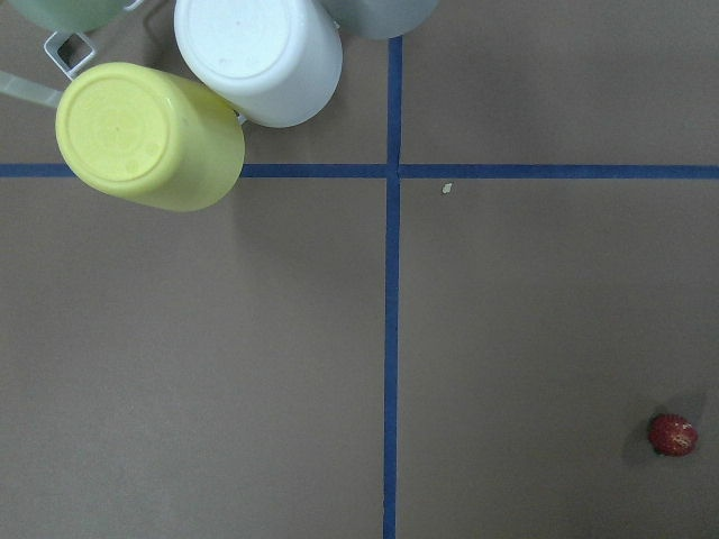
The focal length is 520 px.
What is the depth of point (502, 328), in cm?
39.1
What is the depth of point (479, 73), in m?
0.37
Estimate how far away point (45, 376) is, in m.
0.41
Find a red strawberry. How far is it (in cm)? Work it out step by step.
Location: (672, 435)
Endpoints: (672, 414), (672, 455)
Span in pixels = 455 - 414 = 41 px
True span: about 2.8 cm
Depth = focal length * true span / span in pixels = 520 * 2.8 / 41 = 35.5 cm
